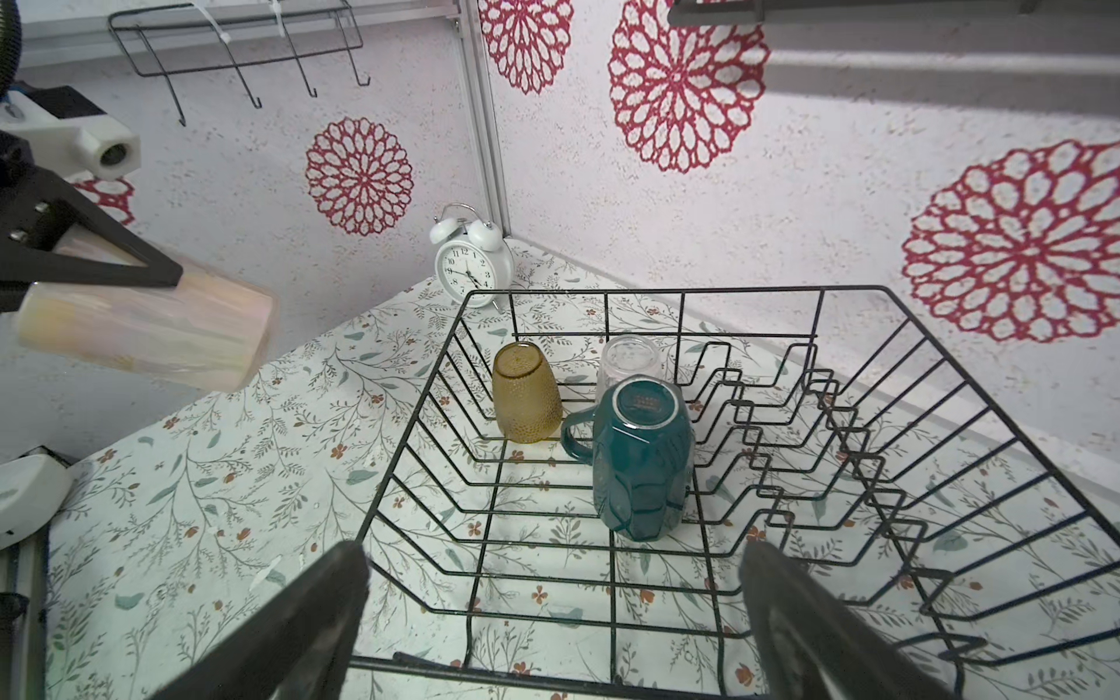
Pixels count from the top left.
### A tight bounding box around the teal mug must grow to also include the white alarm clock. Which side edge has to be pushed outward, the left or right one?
Left.

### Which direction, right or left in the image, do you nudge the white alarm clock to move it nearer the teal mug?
Right.

